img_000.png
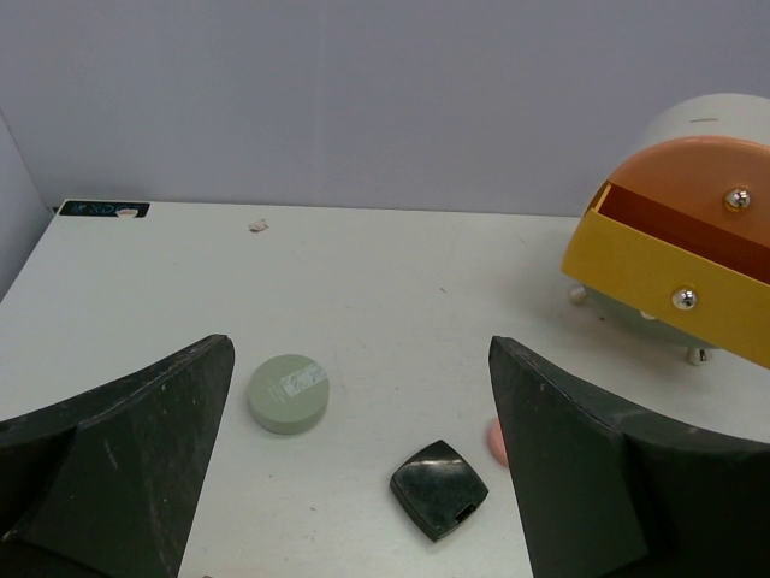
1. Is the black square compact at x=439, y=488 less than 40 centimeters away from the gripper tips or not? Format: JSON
{"answer": true}
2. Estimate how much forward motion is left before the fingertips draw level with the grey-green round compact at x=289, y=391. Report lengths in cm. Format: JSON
{"answer_cm": 12.7}
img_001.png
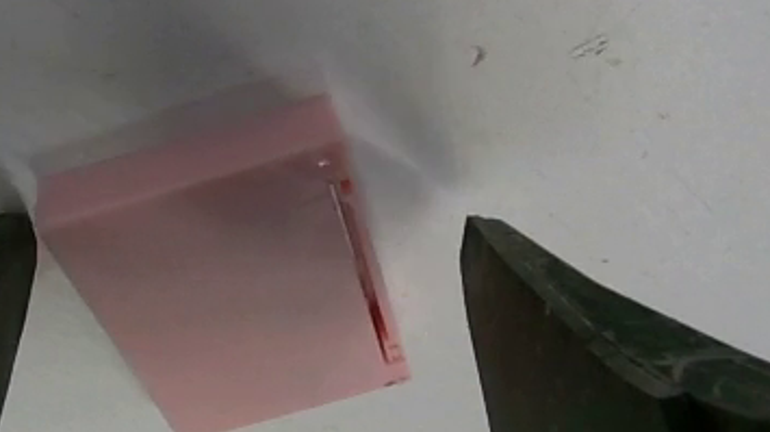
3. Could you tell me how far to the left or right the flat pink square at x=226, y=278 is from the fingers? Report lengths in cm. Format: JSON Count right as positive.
{"right_cm": -0.3}
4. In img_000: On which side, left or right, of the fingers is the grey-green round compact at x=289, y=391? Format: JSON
{"answer": "left"}
